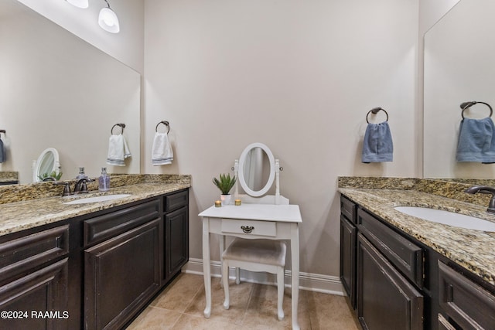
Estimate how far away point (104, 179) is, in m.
1.607
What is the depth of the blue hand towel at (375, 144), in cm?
155.3
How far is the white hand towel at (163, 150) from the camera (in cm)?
196.3
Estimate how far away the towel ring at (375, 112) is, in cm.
162.4
